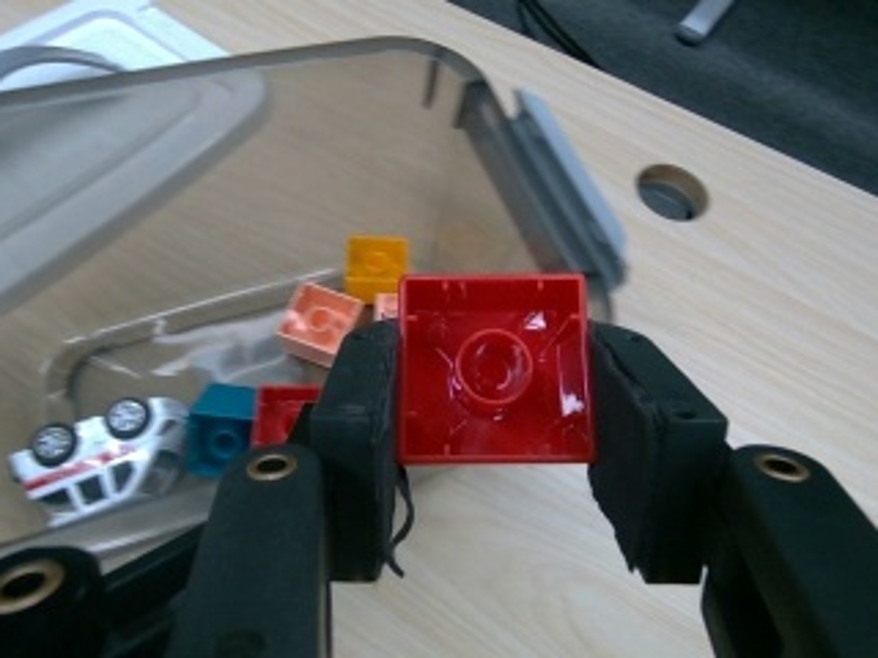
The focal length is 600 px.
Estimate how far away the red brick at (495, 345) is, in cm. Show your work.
Actual span ≈ 3.2 cm
Edge pixels: (495, 275), (495, 461)
Apparent span = 461 - 275 = 186 px
Depth = focal length · actual span / apparent span = 600 · 3.2 / 186 = 10.3 cm
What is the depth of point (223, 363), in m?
0.300
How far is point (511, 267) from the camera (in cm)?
23.2
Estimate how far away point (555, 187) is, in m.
0.216
